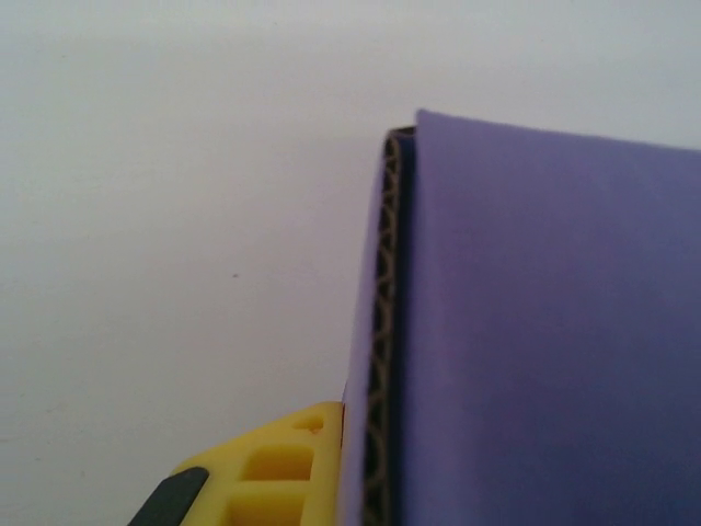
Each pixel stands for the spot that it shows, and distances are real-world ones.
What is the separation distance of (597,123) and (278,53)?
13.5 centimetres

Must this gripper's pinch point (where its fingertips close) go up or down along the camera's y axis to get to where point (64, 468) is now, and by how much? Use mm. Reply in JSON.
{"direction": "down", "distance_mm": 19}

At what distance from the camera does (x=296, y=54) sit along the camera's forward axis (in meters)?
0.17

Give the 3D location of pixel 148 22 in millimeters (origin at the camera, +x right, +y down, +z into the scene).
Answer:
(-81, -98, 174)

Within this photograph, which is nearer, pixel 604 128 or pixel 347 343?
pixel 347 343

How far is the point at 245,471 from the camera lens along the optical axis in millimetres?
66

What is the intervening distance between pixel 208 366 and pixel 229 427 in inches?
0.72

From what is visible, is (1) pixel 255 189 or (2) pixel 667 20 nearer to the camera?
(1) pixel 255 189

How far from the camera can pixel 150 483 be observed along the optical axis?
0.365 feet

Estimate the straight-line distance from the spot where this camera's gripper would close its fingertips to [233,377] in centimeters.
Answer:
4.6

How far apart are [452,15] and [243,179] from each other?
0.13 metres

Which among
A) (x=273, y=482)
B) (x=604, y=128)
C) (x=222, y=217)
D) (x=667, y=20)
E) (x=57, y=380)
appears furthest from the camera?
(x=667, y=20)

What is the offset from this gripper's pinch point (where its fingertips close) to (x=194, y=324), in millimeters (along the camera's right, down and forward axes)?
(-47, -16, 35)

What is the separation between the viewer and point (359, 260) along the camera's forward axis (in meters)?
0.14

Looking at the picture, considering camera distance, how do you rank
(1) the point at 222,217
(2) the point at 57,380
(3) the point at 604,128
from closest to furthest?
(2) the point at 57,380 < (1) the point at 222,217 < (3) the point at 604,128

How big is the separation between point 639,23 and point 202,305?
237mm

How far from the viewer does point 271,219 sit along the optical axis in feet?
0.47

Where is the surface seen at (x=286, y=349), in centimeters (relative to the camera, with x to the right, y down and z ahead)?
(-1.8, 2.6, 12.8)

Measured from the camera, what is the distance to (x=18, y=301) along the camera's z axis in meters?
0.13

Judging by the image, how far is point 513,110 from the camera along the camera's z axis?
6.89 inches

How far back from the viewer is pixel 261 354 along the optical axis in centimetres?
12.7

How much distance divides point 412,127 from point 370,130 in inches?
0.65

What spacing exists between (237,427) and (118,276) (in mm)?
59

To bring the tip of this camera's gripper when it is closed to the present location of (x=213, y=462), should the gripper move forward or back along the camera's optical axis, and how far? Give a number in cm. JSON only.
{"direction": "back", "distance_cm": 2.7}

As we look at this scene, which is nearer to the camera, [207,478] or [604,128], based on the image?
[207,478]

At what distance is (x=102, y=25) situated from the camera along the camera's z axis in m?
0.17

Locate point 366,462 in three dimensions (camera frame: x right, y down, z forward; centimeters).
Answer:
(0.3, 3.0, 6.5)
